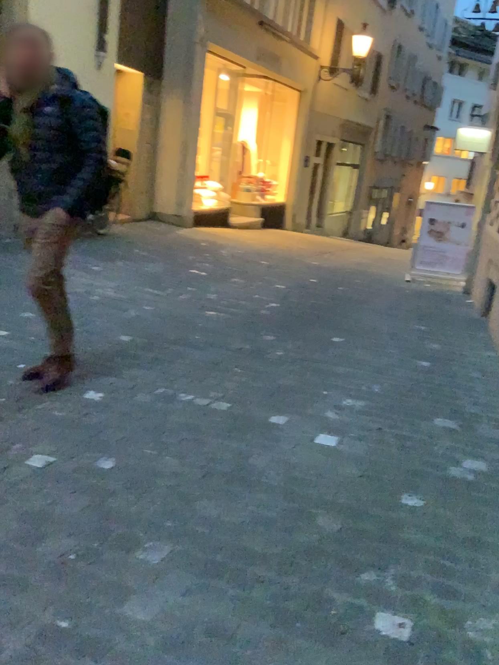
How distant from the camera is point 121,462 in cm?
258

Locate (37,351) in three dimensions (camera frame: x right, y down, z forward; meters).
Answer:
(-1.23, 0.11, 3.73)

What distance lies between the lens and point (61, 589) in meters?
1.83

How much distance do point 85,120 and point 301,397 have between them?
1.76 metres

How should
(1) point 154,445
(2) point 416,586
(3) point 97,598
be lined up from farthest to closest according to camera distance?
(1) point 154,445
(2) point 416,586
(3) point 97,598

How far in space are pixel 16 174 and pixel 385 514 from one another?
2.27m

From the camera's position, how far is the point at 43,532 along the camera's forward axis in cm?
208

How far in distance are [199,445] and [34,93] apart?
177 cm

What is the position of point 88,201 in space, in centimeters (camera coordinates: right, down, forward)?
(-78, -64, 312)

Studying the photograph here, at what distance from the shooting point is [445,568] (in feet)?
6.81

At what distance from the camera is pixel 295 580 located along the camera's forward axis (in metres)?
1.95

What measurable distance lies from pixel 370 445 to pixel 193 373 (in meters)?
1.17

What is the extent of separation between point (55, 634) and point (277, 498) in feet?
3.25

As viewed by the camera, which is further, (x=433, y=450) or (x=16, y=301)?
(x=16, y=301)

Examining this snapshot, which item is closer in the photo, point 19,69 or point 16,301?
point 19,69

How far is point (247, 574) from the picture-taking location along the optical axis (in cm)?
196

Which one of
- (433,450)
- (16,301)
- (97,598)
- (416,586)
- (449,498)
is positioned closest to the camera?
(97,598)

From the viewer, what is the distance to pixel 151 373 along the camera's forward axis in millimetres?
3594

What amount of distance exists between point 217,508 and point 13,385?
4.82 feet

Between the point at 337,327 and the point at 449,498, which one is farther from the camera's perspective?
the point at 337,327

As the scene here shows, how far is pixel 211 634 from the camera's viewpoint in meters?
1.70

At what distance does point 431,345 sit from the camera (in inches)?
188

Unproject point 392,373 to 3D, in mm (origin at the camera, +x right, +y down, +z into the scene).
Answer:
(893, 255, 3998)
